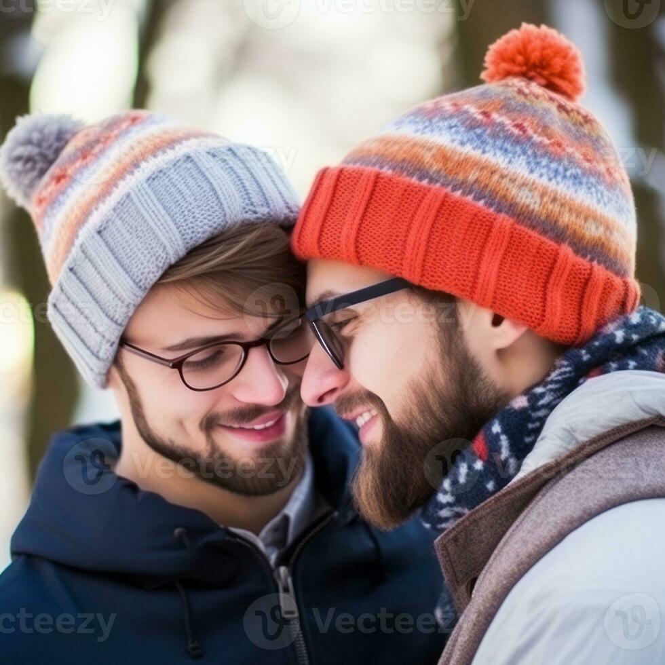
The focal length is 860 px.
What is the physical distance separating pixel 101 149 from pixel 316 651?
5.44ft

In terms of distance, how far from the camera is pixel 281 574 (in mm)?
2545

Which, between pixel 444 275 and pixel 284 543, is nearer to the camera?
pixel 444 275

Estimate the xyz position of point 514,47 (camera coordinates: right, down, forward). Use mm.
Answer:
(505, -794, 2406)

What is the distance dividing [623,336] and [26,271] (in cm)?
365

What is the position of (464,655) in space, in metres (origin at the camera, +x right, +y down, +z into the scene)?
(0.27, 0.67, 1.80)

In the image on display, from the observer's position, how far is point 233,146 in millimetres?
2713

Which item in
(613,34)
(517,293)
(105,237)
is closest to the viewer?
(517,293)

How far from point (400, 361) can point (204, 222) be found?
71 centimetres

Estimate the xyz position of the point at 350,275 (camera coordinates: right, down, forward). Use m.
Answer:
(0.05, -0.16, 2.38)

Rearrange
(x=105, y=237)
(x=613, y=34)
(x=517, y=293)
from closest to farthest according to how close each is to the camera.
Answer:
(x=517, y=293), (x=105, y=237), (x=613, y=34)

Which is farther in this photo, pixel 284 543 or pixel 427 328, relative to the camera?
pixel 284 543

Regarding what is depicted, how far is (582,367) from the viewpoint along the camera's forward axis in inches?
81.0

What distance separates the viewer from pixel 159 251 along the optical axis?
2.51 metres

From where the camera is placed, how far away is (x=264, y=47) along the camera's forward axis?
546 cm

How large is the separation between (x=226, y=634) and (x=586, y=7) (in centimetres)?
357

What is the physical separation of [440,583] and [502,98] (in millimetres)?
1545

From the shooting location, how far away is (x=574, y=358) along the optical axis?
81.4 inches

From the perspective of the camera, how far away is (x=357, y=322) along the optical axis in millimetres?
2412

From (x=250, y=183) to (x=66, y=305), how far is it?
0.69 m

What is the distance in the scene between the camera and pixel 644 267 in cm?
423

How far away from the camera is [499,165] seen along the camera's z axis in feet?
7.04

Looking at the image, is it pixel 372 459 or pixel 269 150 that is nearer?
pixel 372 459
